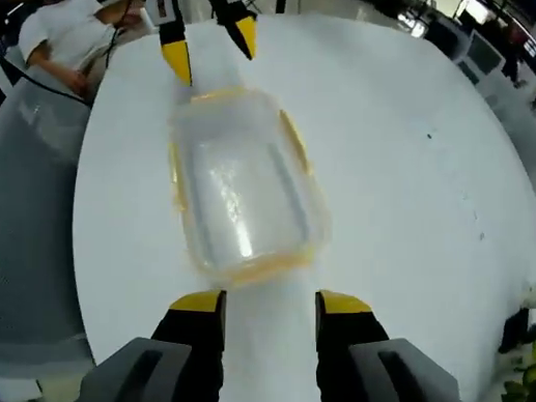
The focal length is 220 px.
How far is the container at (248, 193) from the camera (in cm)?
25.5
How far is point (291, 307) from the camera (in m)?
0.197
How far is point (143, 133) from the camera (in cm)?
26.8
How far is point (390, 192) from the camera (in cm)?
25.4
